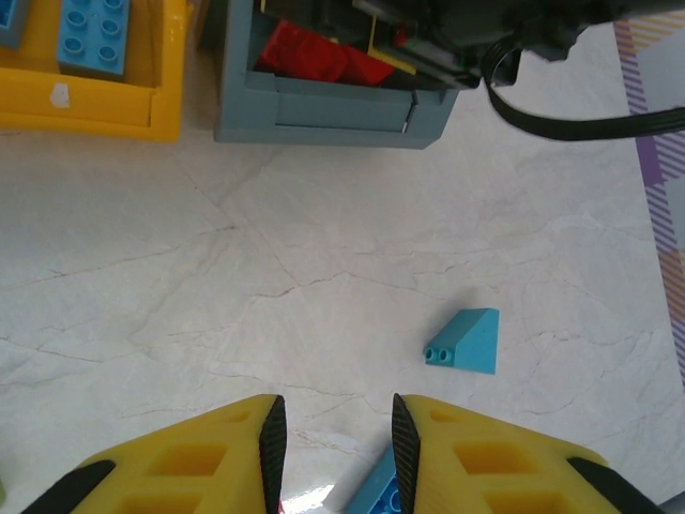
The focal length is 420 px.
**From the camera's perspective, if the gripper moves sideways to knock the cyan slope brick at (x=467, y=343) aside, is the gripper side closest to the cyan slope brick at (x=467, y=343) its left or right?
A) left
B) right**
B)

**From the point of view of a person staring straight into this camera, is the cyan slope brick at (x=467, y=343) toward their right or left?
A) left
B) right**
A)

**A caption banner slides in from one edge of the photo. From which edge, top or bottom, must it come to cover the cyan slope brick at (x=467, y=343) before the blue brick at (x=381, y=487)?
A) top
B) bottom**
A)

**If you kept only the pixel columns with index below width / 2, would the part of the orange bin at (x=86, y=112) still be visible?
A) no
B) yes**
B)

